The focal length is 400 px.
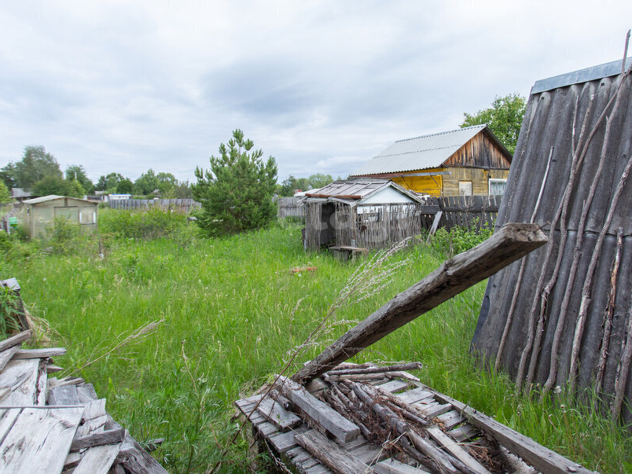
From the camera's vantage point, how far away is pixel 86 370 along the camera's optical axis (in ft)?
13.4

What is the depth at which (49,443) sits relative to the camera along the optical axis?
1.74m

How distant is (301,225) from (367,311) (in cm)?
1186

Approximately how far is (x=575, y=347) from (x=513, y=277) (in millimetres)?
826

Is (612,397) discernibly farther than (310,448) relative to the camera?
Yes

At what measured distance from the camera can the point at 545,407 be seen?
2915 mm

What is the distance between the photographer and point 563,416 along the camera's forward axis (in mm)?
2686

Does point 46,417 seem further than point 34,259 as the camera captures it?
No

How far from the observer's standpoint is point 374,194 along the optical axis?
10.5 metres

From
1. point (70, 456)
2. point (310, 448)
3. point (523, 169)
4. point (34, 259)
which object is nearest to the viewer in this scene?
point (70, 456)

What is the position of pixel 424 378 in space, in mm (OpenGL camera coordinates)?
(1004, -1298, -3582)

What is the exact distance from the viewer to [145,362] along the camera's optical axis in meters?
4.33

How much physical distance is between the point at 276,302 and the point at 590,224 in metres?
4.12

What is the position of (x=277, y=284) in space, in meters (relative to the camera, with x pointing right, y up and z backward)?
(-0.65, -0.83, -6.94)

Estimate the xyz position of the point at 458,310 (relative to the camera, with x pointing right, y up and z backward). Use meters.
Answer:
(1.80, -0.93, -4.88)

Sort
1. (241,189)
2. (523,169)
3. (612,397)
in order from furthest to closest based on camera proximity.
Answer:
(241,189)
(523,169)
(612,397)

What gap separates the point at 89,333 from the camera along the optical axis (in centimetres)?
500

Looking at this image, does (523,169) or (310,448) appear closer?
(310,448)

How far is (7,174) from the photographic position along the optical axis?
74315 mm

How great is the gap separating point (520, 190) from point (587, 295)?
1.21 m

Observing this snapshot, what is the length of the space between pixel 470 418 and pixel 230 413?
1965mm

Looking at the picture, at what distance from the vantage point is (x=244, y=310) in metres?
5.66

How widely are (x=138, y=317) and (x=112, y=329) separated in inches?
19.8
